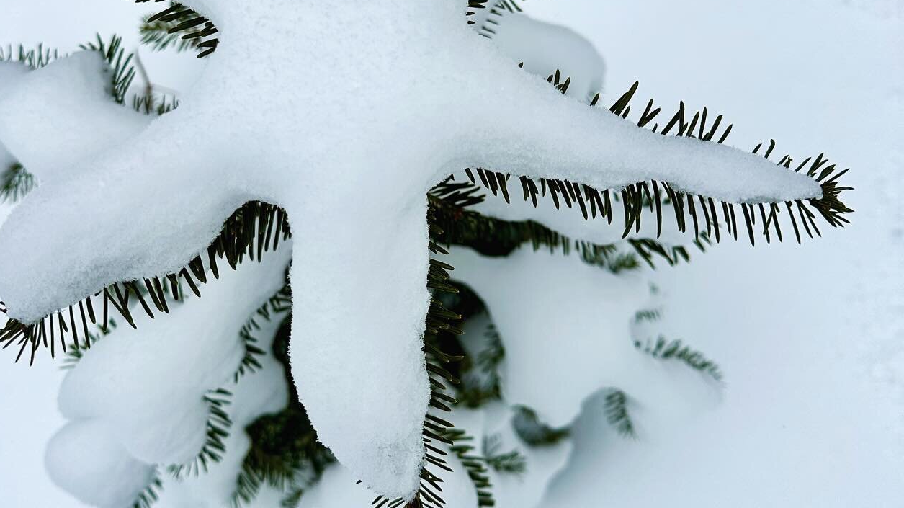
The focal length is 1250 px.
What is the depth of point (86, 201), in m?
0.540
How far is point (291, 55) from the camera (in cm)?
54.8
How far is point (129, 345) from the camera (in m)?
0.739
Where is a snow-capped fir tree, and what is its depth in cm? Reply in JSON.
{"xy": [357, 190], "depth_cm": 53.7}
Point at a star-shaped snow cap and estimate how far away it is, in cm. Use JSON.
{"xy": [349, 91], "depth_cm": 54.1}
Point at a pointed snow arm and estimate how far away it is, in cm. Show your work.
Pixel: (647, 168)
Endpoints: (471, 127), (847, 212)
Span in pixels = √((847 − 471)² + (212 − 127)²) = 385 px
True span ≈ 16.9 cm
Depth = focal length × true span ÷ span in pixels = 1250 × 16.9 ÷ 385 = 54.9 cm
